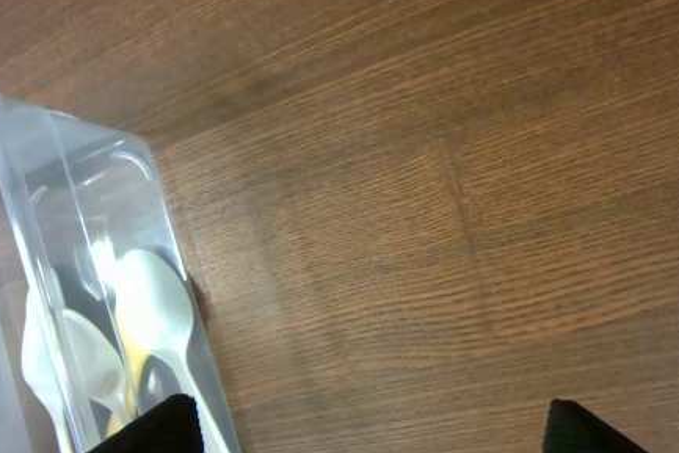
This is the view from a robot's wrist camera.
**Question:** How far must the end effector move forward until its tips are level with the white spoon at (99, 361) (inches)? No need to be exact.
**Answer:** about 6 in

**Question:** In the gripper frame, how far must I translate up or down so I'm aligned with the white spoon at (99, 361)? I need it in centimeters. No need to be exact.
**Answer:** 11 cm down

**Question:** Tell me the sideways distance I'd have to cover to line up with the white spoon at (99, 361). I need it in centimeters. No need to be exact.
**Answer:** 16 cm left

